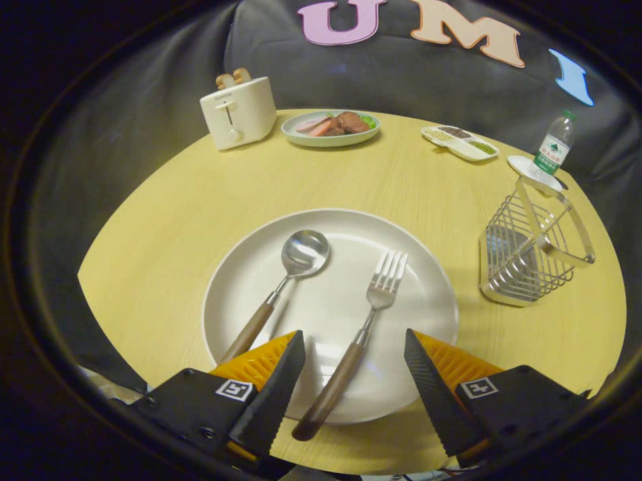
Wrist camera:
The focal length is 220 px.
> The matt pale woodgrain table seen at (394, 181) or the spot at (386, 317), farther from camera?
Looks like the matt pale woodgrain table seen at (394, 181).
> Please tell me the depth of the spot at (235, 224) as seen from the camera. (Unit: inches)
About 11.3 inches.
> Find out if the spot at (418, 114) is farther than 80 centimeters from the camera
no
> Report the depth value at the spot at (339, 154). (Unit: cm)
Estimated at 37.2 centimeters.
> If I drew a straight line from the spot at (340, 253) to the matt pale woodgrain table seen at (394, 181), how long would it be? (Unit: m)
roughly 0.172 meters
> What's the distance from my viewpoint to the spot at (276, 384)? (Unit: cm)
Somewhere near 8.3 centimeters.
